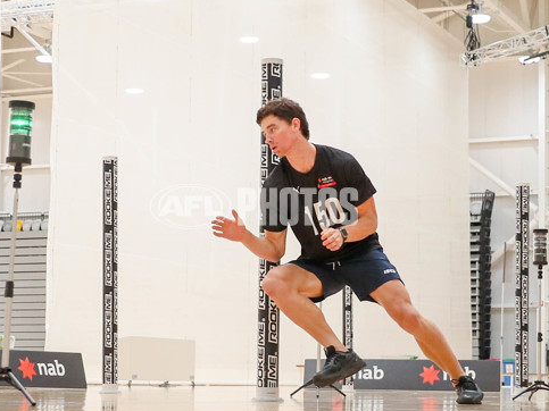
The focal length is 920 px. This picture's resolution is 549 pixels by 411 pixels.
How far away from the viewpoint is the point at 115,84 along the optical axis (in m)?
10.9

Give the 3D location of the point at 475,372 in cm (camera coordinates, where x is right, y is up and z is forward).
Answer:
(217, -181, 997)

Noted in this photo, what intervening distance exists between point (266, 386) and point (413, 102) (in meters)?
11.4

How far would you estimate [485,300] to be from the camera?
20252mm

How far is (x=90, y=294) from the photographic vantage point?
10295 mm

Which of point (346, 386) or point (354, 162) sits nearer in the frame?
point (354, 162)

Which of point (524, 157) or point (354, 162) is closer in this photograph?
point (354, 162)

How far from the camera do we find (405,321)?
4396 mm

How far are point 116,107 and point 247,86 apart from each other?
85.0 inches

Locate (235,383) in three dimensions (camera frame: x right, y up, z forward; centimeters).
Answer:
(-48, -221, 1143)

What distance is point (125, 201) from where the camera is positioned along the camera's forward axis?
35.7 ft

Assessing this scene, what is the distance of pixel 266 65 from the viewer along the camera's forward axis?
620 centimetres

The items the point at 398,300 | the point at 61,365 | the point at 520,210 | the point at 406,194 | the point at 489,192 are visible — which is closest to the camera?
the point at 398,300

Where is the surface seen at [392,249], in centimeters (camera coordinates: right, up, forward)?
(196, -73, 1530)

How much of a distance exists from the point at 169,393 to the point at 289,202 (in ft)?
11.1

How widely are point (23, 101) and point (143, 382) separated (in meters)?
6.79

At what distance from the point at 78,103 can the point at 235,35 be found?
2.67 metres

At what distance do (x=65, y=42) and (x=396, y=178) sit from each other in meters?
6.87

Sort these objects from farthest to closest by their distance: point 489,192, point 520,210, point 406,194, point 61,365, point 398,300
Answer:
1. point 489,192
2. point 406,194
3. point 520,210
4. point 61,365
5. point 398,300

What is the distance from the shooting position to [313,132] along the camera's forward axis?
1347cm

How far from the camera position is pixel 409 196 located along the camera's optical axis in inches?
631

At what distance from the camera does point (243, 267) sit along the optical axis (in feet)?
39.1

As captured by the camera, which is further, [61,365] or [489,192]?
[489,192]
